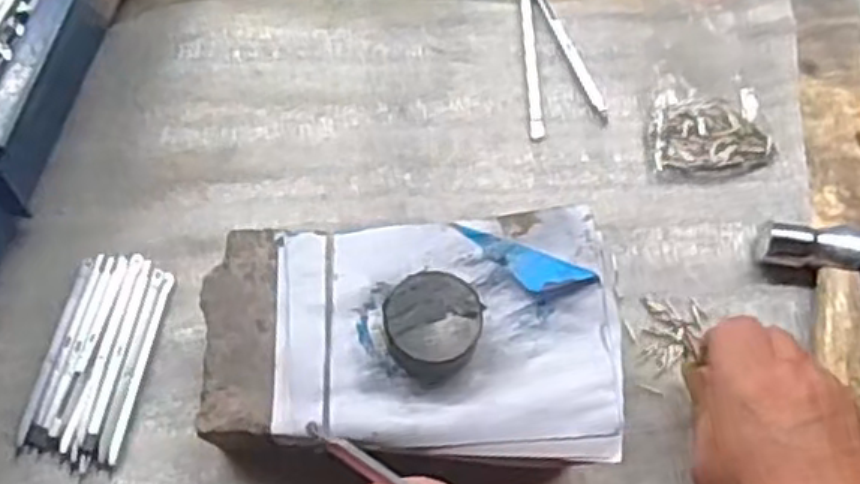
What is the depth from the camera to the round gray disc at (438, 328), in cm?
38.1
